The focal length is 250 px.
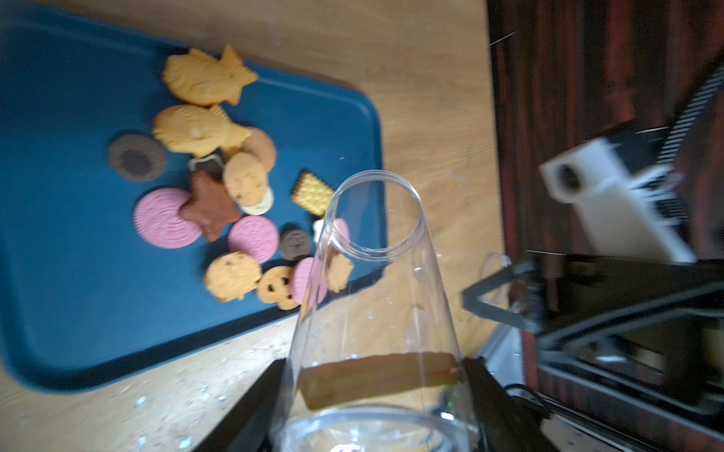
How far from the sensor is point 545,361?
15.7 cm

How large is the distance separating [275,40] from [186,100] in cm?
10.7

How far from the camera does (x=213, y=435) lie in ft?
0.199

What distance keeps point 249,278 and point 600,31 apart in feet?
2.169

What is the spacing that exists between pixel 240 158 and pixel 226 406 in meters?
0.211

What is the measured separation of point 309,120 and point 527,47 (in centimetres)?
51.2

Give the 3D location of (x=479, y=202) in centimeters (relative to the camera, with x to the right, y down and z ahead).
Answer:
(23.9, -5.3, 55.9)

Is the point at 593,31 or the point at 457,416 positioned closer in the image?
the point at 457,416

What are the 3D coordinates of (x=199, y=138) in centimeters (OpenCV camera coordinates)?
(-13.3, -6.5, 19.5)

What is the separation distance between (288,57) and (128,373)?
0.284 metres

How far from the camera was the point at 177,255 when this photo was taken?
0.659ft

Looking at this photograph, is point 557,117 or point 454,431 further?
point 557,117

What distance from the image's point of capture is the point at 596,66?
45.8 cm

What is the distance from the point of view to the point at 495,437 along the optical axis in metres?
0.068

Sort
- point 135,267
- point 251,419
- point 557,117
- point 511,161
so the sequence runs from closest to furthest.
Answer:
point 251,419 → point 135,267 → point 557,117 → point 511,161

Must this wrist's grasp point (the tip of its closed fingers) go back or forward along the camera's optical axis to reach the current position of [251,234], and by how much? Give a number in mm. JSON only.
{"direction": "forward", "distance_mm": 140}

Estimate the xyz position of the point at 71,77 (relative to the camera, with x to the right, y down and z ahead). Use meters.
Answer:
(-0.190, -0.090, 0.161)

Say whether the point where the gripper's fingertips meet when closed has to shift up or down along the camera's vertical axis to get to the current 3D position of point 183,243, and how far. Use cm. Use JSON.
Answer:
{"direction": "up", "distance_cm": 3.9}

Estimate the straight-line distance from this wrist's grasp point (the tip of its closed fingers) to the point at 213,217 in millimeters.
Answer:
173

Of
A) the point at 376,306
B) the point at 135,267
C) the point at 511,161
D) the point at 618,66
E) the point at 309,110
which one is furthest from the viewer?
the point at 511,161

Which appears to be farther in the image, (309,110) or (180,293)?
(309,110)

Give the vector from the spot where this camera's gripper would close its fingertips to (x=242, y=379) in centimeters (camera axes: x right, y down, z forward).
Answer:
(-12.3, 8.4, 14.6)

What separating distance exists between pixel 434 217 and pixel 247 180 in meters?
0.312

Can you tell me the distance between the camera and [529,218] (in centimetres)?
60.0

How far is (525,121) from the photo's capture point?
554mm

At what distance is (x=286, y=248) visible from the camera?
0.834ft

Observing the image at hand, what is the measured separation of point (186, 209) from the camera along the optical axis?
7.22 inches
